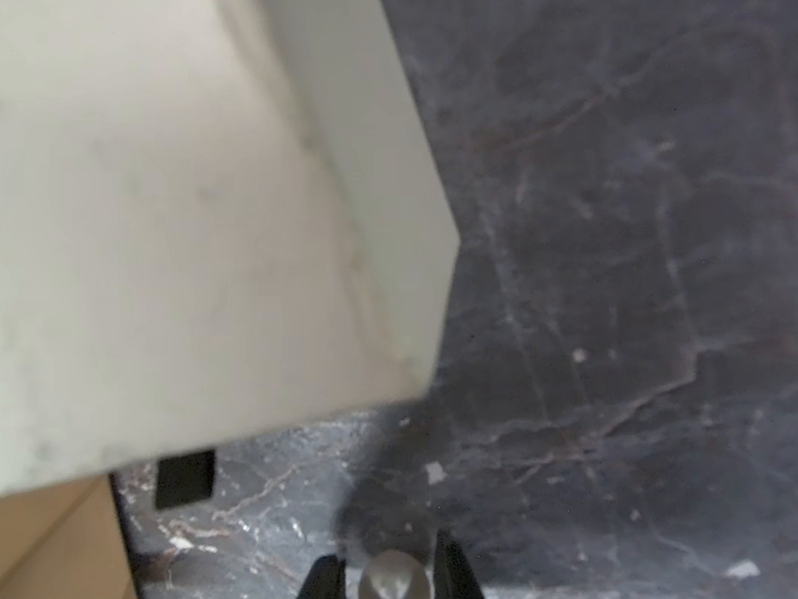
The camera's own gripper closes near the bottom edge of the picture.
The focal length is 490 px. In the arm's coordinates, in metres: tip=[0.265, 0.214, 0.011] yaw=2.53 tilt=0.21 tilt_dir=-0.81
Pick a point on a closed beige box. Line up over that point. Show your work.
Closed beige box: pixel (40, 196)
Going straight down, the gripper lands at: (389, 595)
Offset right in the picture ≈ -0.022 m
Offset up in the picture ≈ 0.078 m
Picture right, in the arm's axes = (cos(yaw), sin(yaw)) = (cos(2.53), sin(2.53)) = (-0.819, 0.574)
Picture up, in the arm's axes = (-sin(yaw), cos(yaw)) = (-0.574, -0.819)
Move = offset right × picture right + offset up × picture up = -0.022 × (-0.819, 0.574) + 0.078 × (-0.574, -0.819) = (-0.027, -0.077) m
Target = tip + move = (0.265, 0.214) + (-0.027, -0.077) = (0.238, 0.137) m
Distance to move = √((-0.027)² + (-0.077)²) = 0.082 m
Lined up to begin with (within 0.02 m)? 0.082 ≥ 0.02, so no
